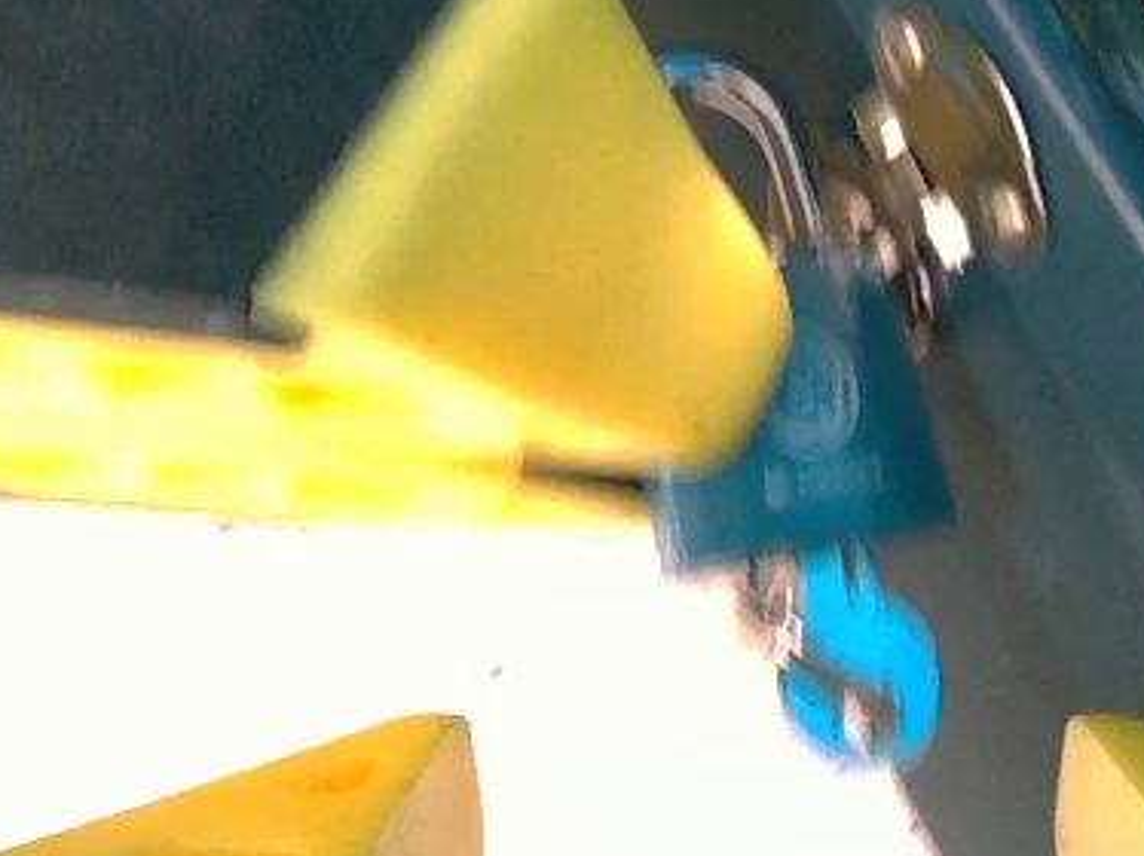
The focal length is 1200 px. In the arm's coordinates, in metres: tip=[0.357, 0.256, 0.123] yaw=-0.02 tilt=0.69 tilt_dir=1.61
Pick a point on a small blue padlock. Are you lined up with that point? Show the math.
Small blue padlock: pixel (830, 435)
Where the gripper would land if it went straight down: (800, 686)
Offset right in the image ≈ 0.005 m
Offset up in the image ≈ 0.026 m
Image right, in the arm's axes = (cos(yaw), sin(yaw)) = (cos(-0.02), sin(-0.02)) = (1.000, -0.020)
Image up, in the arm's axes = (-sin(yaw), cos(yaw)) = (0.020, 1.000)
Move = offset right × image right + offset up × image up = 0.005 × (1.000, -0.020) + 0.026 × (0.020, 1.000) = (0.006, 0.026) m
Target = tip + move = (0.357, 0.256) + (0.006, 0.026) = (0.363, 0.282) m
Length of the move = √(0.006² + 0.026²) = 0.027 m
Lined up (within 0.02 m)? 0.027 ≥ 0.02, so no
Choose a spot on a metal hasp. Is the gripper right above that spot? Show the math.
Metal hasp: pixel (949, 184)
Where the gripper would land if it went straight down: (800, 686)
Offset right in the image ≈ 0.015 m
Offset up in the image ≈ 0.045 m
Image right, in the arm's axes = (cos(yaw), sin(yaw)) = (cos(-0.02), sin(-0.02)) = (1.000, -0.020)
Image up, in the arm's axes = (-sin(yaw), cos(yaw)) = (0.020, 1.000)
Move = offset right × image right + offset up × image up = 0.015 × (1.000, -0.020) + 0.045 × (0.020, 1.000) = (0.016, 0.045) m
Target = tip + move = (0.357, 0.256) + (0.016, 0.045) = (0.373, 0.301) m
Length of the move = √(0.016² + 0.045²) = 0.048 m
Lined up (within 0.02 m)? 0.048 ≥ 0.02, so no
